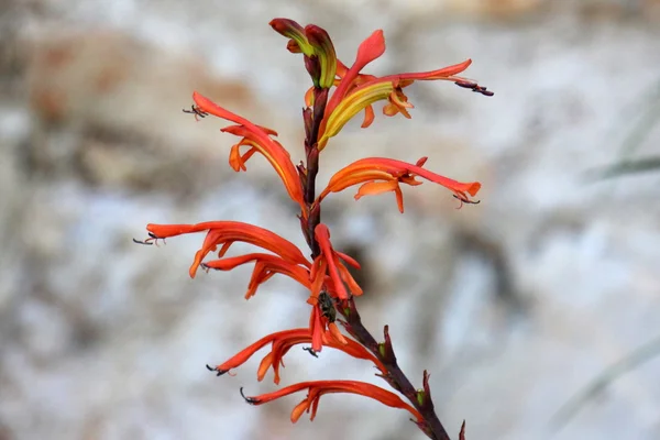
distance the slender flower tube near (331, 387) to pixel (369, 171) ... 68 millimeters
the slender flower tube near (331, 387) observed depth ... 331 millimeters
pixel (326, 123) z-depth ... 302 millimeters
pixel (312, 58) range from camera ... 286 millimeters
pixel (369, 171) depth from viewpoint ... 303 millimeters
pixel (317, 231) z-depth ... 292 millimeters
